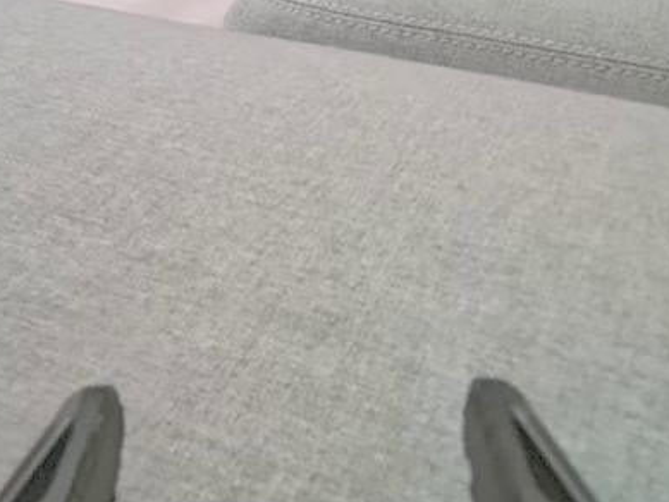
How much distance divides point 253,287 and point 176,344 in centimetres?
2.1

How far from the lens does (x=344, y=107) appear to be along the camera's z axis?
0.226 meters

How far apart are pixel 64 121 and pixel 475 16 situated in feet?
0.987

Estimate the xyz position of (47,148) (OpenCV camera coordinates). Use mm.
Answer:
(-66, -23, 193)

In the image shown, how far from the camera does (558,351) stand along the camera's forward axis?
0.473 ft

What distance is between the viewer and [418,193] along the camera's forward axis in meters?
0.188

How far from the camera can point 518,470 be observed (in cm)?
9.0

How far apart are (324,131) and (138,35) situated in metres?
0.087

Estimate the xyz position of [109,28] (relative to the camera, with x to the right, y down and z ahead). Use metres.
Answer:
(-0.071, -0.069, 0.269)

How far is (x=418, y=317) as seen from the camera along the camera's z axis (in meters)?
0.148

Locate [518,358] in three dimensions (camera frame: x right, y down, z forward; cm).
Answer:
(3.0, 1.8, 14.2)

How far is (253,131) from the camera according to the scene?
8.22 inches

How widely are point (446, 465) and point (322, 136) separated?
0.359 ft

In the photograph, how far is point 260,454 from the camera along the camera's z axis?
0.385ft

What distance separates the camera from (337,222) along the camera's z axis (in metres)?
0.175

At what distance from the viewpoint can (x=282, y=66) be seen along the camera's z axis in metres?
0.248
